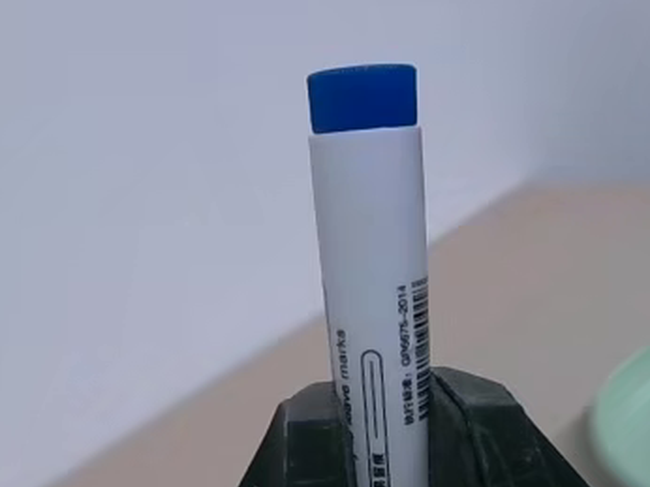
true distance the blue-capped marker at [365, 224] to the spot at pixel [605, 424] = 38.1 centimetres.
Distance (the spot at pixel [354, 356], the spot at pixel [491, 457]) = 2.1 centimetres.
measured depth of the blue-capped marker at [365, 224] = 8.5 centimetres.
